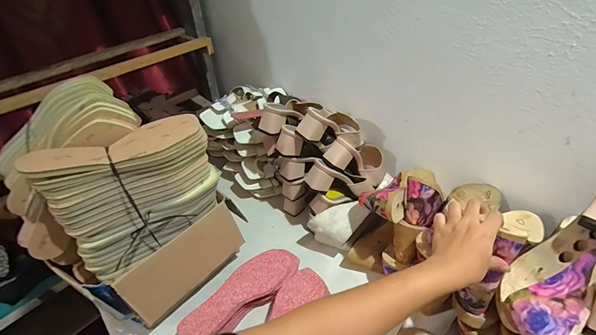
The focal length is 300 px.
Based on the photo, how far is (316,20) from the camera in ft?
2.593

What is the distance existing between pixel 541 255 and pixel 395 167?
356mm

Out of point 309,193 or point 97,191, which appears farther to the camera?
point 309,193

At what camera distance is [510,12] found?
45.0 cm

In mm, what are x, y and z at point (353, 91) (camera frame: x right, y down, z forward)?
(145, -198, 786)

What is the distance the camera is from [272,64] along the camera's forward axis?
3.024 feet

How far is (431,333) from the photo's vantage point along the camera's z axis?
0.560m

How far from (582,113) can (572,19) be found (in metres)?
0.138

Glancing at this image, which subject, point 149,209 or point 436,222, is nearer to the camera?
point 436,222

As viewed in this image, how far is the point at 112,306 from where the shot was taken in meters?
0.513

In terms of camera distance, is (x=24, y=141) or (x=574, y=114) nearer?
(x=574, y=114)

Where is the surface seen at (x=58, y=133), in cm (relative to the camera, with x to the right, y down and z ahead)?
(-34.5, -4.9, 43.9)

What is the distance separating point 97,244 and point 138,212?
76 mm

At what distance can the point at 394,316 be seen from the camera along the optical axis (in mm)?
328

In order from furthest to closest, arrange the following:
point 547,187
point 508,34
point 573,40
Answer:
point 547,187 → point 508,34 → point 573,40

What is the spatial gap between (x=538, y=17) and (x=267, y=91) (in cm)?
64.7

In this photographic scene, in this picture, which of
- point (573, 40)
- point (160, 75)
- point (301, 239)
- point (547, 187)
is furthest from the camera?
point (160, 75)

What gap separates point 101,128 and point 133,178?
0.282 feet

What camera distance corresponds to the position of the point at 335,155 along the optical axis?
2.214 ft

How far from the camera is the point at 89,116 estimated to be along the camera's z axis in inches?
17.64

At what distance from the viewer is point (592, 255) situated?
0.405 metres

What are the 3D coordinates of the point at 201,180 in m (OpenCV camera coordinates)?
(-0.177, 0.025, 0.551)

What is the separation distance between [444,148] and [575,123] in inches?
8.64
